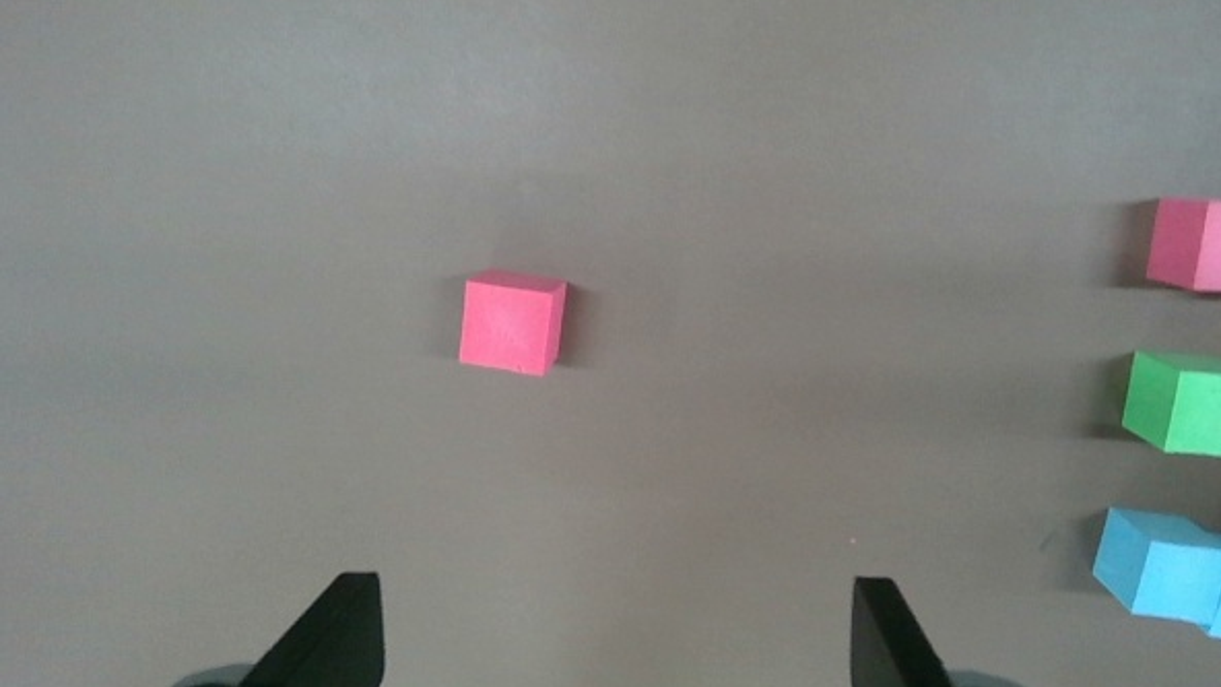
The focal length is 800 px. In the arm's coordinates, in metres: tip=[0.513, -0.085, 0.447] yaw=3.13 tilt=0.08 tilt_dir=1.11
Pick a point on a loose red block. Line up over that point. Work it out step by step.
Loose red block: at (514, 324)
Spot straight below the gripper: (674, 306)
Gap right in the image: about -0.110 m
Gap up in the image: about -0.003 m
Image right, in the arm's axes = (cos(yaw), sin(yaw)) = (cos(3.13), sin(3.13)) = (-1.000, 0.012)
Image up, in the arm's axes = (-sin(yaw), cos(yaw)) = (-0.012, -1.000)
Move = gap right * image right + gap up * image up = -0.110 * (-1.000, 0.012) + (-0.003) * (-0.012, -1.000) = (0.110, 0.002) m
New position = tip + move = (0.513, -0.085) + (0.110, 0.002) = (0.623, -0.083) m
Distance to move = sqrt(0.110^2 + 0.002^2) = 0.110 m
Lined up before moving (within 0.02 m)? 0.110 >= 0.02, so no
